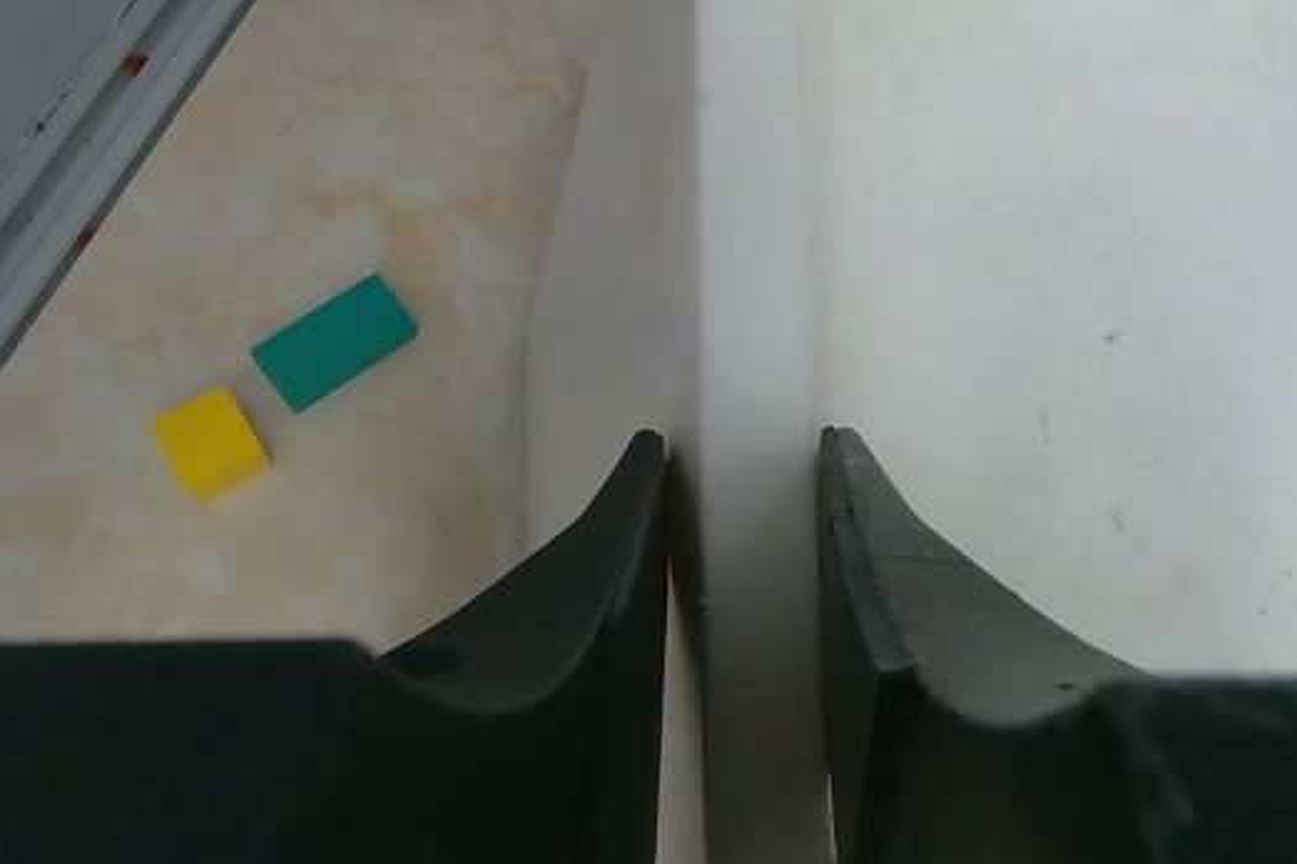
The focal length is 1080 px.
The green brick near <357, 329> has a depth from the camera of 37 cm.
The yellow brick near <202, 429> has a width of 3 cm.
